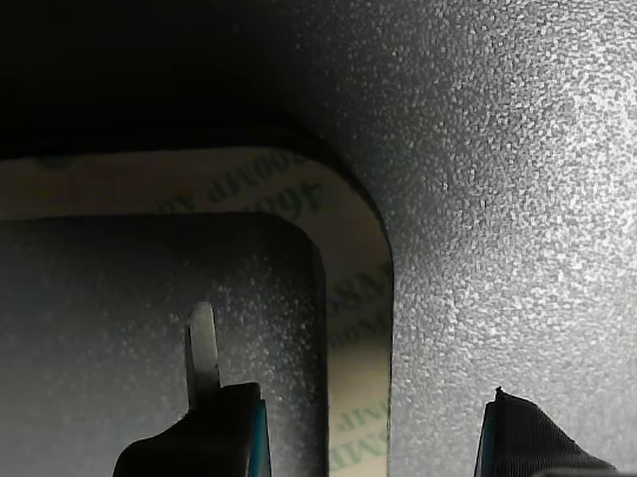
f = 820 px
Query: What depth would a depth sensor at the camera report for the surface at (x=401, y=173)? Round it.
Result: 14 cm
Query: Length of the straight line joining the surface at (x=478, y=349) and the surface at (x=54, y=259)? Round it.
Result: 9 cm
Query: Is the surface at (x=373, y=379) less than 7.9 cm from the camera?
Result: No
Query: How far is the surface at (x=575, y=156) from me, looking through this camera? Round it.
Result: 14 cm
